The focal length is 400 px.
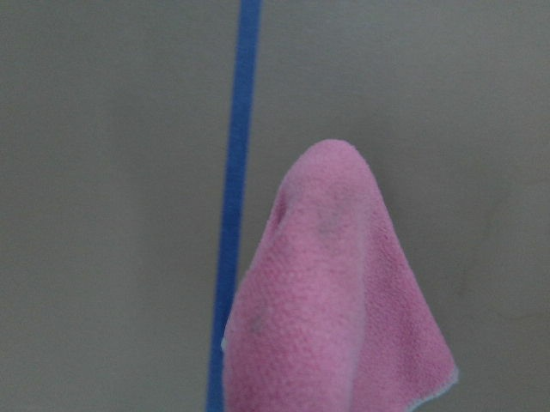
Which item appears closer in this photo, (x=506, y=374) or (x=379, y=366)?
(x=379, y=366)

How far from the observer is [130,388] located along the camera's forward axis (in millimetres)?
205

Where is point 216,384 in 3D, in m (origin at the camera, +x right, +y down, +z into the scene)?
(-0.031, 0.093, 0.205)

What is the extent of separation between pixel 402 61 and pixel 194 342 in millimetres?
174

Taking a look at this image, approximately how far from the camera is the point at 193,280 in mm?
200

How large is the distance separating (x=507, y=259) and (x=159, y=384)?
18.8 cm

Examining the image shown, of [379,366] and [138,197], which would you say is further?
[138,197]

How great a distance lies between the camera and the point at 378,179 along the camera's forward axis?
19.5 cm

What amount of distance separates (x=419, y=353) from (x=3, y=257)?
208 mm

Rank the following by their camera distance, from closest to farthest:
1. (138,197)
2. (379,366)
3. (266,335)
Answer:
(266,335) < (379,366) < (138,197)

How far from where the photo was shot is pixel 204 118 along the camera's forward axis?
0.635 feet

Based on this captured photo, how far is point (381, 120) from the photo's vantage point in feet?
0.634

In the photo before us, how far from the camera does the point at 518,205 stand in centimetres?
19.7

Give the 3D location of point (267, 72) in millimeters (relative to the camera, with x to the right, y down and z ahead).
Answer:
(-4, -64, 192)

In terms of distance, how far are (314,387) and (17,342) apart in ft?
0.544

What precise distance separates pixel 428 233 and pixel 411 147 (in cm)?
4.4

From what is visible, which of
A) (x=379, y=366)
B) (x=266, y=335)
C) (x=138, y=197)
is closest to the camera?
(x=266, y=335)

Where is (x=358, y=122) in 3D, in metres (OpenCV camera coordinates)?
(0.040, -0.040, 0.193)

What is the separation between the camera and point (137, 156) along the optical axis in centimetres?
19.5

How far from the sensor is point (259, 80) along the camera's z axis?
19.2 cm

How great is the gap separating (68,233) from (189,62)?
0.342 feet

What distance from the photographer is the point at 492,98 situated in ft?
0.632
